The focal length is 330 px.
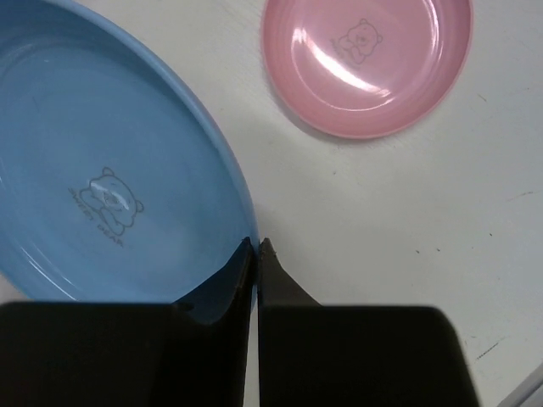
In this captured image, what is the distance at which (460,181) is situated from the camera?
353mm

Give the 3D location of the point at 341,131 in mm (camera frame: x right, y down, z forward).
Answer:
(72, -79, 341)

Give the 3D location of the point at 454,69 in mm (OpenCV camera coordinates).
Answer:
(180, -137, 324)

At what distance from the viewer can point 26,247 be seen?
210 millimetres

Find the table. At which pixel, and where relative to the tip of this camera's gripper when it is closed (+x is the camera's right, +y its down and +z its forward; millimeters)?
[407, 220], offset (156, -3, 216)

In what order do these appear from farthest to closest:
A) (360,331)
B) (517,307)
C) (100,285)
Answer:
(517,307)
(100,285)
(360,331)

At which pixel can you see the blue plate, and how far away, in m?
[111, 170], 0.176 m

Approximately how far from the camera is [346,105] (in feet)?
1.156

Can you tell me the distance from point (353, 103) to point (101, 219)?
271mm

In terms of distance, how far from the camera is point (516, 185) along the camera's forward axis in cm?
34.7

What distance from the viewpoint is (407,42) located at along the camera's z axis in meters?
0.336

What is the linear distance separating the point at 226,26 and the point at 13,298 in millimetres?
435

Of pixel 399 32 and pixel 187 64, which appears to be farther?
pixel 187 64

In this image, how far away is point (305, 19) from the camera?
34.3 centimetres

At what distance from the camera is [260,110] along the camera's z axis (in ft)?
1.192

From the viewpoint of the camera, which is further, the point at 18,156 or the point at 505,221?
the point at 505,221

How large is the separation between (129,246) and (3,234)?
84 mm

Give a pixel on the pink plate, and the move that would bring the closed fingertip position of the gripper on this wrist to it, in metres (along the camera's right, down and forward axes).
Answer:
[366,64], offset (0.105, -0.167, 0.194)

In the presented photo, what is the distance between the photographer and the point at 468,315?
374 millimetres

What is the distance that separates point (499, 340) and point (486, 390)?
0.064 m
